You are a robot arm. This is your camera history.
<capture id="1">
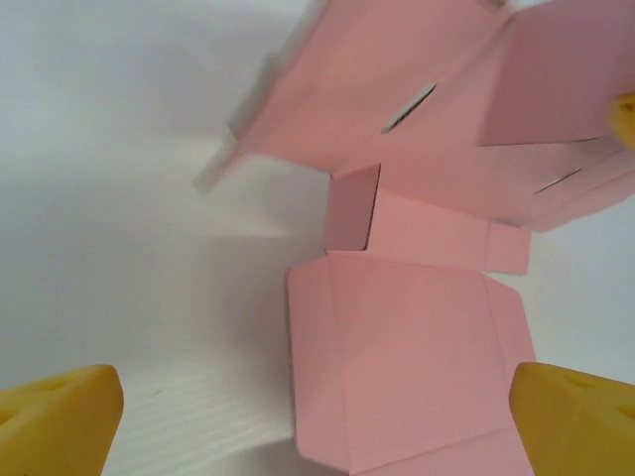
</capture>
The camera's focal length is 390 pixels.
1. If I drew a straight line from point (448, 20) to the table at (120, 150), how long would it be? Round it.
0.16 m
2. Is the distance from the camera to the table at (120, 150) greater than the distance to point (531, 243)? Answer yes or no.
no
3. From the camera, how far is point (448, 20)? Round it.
0.12 m
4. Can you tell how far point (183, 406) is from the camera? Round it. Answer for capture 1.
0.17 m
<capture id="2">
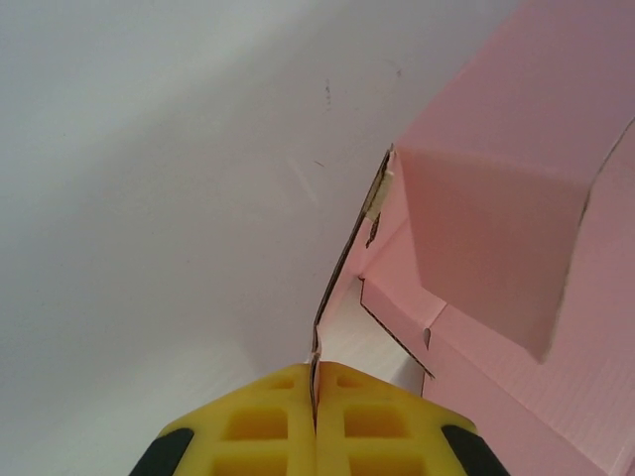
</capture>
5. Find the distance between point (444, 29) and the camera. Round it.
0.21 m
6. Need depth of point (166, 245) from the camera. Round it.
0.16 m
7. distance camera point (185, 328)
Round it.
0.16 m
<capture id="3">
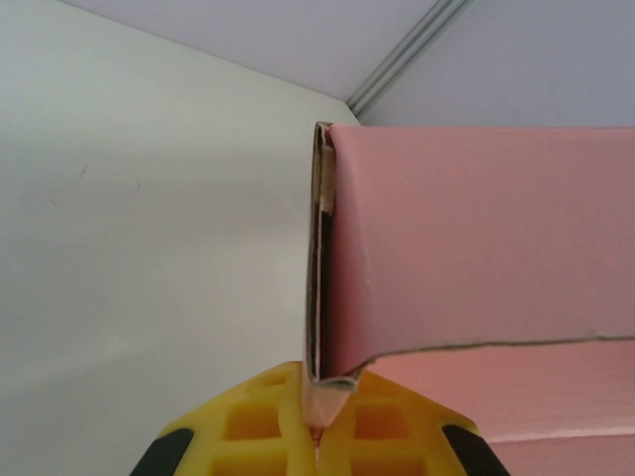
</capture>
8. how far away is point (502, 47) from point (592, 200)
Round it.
0.67 m
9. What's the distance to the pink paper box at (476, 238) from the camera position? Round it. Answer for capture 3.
0.06 m
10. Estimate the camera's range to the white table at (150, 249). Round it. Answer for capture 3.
0.28 m
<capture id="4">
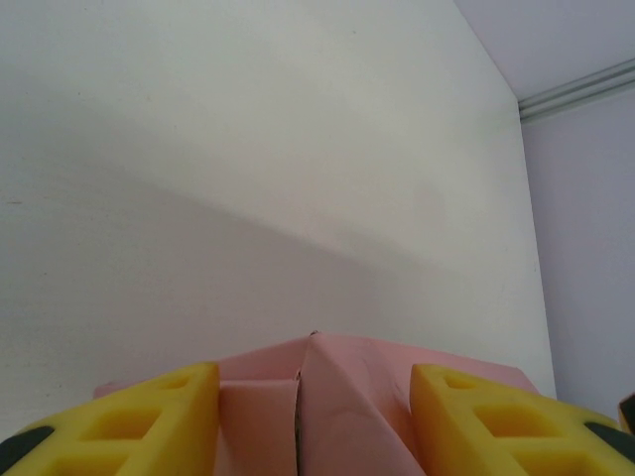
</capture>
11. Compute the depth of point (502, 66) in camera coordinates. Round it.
0.67 m
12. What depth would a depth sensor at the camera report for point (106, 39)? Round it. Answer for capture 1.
0.20 m
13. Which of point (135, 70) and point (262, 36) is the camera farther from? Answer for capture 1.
point (262, 36)
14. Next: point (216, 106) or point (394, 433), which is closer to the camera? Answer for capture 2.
point (394, 433)
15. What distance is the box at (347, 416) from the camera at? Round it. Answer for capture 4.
0.08 m
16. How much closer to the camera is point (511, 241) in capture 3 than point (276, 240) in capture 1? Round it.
0.15 m
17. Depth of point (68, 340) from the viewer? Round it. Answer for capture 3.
0.21 m
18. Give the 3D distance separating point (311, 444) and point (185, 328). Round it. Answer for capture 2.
0.11 m
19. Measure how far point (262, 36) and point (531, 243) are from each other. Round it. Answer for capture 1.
0.26 m
